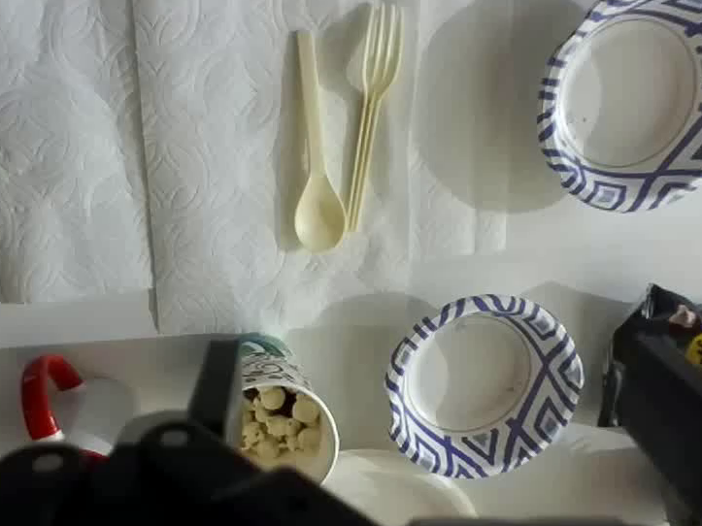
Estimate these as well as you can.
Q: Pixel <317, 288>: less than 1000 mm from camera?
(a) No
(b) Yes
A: (b)
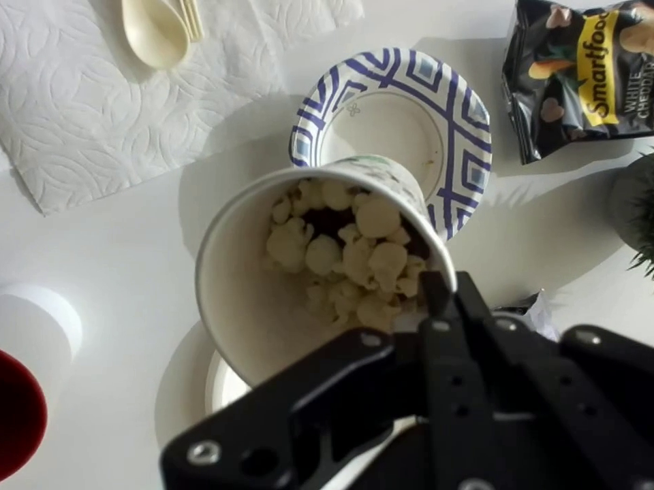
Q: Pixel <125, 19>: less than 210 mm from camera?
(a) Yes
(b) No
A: (b)
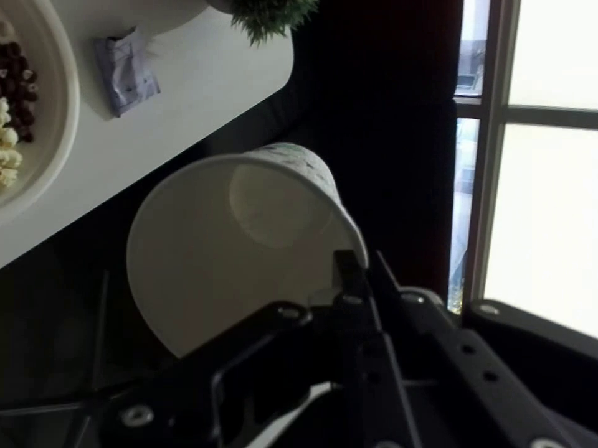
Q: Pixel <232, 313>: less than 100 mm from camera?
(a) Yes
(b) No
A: (b)
